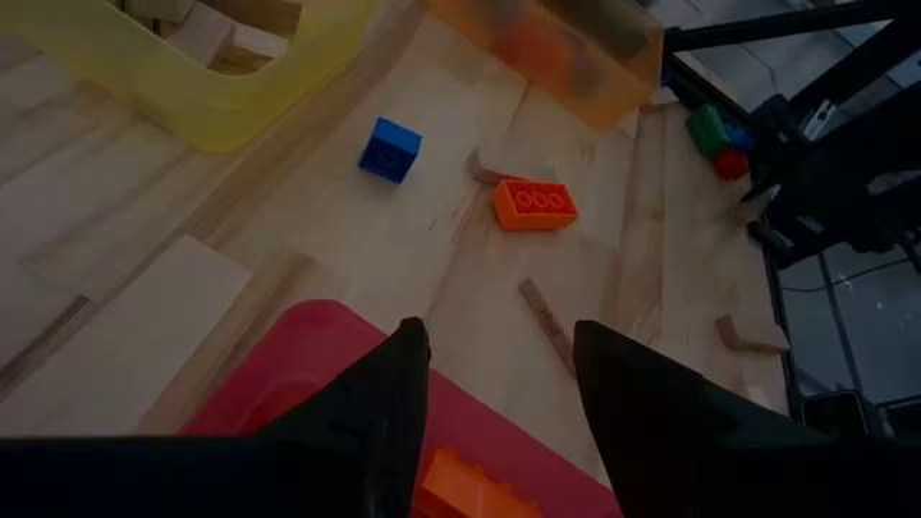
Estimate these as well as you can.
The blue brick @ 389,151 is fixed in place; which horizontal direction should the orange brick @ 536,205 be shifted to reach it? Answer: left
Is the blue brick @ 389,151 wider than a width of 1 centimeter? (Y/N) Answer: Y
